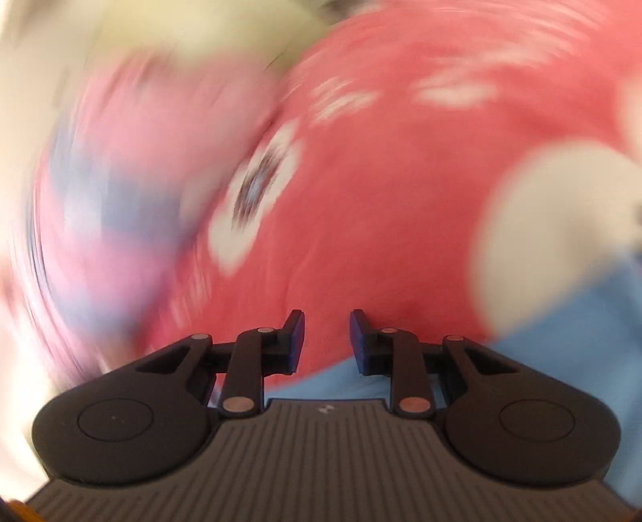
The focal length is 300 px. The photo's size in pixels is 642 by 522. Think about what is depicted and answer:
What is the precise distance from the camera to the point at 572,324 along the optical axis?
0.08m

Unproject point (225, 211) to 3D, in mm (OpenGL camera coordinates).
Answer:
(-165, 64, -462)

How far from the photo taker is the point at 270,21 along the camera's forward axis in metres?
1.19

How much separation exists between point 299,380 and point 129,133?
1.590 feet

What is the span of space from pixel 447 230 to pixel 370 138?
12.8 centimetres

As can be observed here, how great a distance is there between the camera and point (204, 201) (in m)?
0.51

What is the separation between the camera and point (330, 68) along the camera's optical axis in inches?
17.16

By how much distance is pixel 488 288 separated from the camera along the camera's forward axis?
115 mm

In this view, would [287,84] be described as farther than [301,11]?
No

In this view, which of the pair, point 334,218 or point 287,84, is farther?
point 287,84

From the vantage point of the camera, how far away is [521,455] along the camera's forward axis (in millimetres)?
35

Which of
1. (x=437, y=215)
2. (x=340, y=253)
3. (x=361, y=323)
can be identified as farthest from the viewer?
(x=340, y=253)

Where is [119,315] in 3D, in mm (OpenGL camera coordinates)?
(-457, -140, -533)

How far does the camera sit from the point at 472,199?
5.51 inches

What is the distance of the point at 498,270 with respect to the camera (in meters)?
0.12

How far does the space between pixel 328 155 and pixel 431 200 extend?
150mm

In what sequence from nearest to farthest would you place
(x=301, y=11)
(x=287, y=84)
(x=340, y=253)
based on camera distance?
(x=340, y=253) → (x=287, y=84) → (x=301, y=11)

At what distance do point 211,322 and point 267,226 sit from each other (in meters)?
0.13

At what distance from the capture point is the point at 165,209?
1.553ft

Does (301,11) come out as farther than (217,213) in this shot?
Yes

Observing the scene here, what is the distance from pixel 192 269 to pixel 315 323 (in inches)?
13.76

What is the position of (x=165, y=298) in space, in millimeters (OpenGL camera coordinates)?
(-323, -94, -534)

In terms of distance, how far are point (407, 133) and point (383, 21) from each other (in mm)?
341
